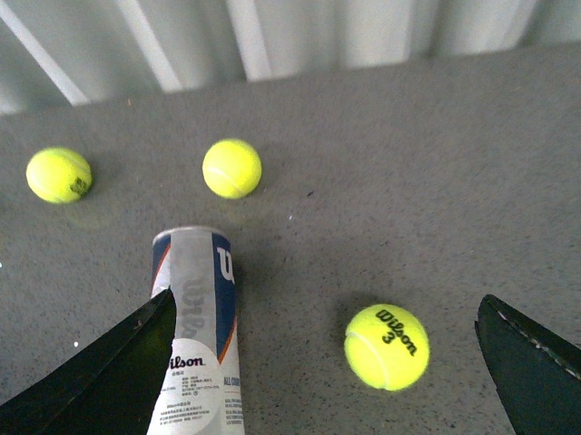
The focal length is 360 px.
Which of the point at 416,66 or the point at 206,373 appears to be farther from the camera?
the point at 416,66

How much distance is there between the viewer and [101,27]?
0.501 meters

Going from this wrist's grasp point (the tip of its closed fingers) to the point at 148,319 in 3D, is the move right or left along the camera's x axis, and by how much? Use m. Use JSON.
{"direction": "left", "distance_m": 0.041}

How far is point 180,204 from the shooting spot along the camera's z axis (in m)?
0.448

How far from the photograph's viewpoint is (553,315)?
32.4 centimetres

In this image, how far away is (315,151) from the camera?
466 millimetres

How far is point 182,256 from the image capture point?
1.064 ft

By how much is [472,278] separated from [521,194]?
122 mm

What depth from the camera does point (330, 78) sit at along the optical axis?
541 millimetres

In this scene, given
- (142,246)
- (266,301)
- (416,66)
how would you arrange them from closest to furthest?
(266,301) < (142,246) < (416,66)

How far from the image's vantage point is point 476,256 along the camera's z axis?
0.363m

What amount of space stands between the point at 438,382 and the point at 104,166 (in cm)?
48.5

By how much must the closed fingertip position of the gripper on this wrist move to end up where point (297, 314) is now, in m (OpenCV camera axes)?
(-0.002, 0.068, 0.254)

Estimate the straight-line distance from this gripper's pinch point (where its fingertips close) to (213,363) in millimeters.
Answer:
215

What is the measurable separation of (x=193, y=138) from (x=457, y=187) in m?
0.351

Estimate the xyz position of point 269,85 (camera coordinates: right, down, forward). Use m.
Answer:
(-0.033, -0.209, 0.551)

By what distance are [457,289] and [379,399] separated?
12.8 cm

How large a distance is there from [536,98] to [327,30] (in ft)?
0.983

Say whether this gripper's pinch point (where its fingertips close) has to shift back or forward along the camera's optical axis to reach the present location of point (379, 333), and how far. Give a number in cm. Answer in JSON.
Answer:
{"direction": "forward", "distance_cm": 17.7}

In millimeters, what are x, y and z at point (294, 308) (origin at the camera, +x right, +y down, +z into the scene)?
(4, 86, 359)

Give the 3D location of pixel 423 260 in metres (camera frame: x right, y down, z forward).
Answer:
(0.135, 0.039, 0.367)

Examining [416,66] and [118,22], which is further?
[416,66]

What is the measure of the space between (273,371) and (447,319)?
167mm

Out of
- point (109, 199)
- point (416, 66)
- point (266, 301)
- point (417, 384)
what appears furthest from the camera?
point (416, 66)

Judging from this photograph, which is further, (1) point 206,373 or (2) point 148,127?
(2) point 148,127

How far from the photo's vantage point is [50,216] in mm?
467

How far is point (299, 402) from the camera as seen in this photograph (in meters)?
0.314
